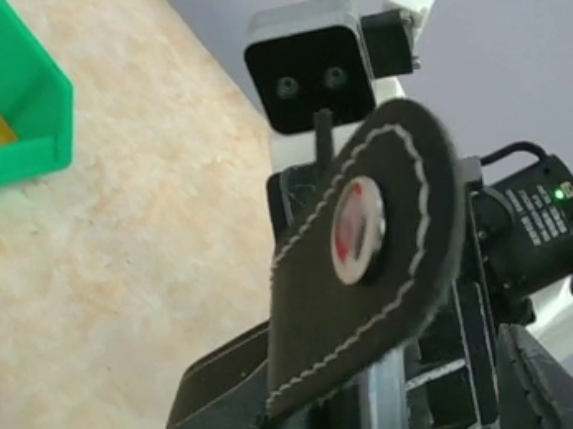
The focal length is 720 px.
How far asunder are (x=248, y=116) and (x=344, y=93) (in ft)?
2.064

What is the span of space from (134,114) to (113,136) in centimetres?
5.1

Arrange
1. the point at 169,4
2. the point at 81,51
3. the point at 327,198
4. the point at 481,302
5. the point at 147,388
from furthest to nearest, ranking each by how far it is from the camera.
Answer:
the point at 169,4 → the point at 81,51 → the point at 147,388 → the point at 481,302 → the point at 327,198

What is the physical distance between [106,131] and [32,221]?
147 mm

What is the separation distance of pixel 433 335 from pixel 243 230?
0.528 metres

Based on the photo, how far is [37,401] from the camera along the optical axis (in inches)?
19.66

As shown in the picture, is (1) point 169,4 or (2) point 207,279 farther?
(1) point 169,4

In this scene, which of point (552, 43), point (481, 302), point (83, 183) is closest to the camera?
point (481, 302)

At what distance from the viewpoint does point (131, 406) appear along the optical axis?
543 millimetres

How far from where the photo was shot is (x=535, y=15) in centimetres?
79.6

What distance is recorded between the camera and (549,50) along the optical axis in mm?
801

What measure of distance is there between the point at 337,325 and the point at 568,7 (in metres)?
0.797

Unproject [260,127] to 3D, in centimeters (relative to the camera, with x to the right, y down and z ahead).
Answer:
(-2.8, -10.5, 89.2)

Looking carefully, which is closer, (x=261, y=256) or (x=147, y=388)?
(x=147, y=388)

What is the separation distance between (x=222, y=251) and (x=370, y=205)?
24.91 inches

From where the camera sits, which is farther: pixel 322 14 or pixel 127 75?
pixel 127 75

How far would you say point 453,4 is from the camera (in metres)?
0.834

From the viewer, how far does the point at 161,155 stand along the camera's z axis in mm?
733

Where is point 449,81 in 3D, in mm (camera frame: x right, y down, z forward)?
(202, -164, 866)

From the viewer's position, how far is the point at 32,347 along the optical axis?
20.53 inches

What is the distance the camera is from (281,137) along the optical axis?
28.0 cm

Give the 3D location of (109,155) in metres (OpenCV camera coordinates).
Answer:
(-0.156, -0.052, 0.687)

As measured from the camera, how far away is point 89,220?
62.3 cm
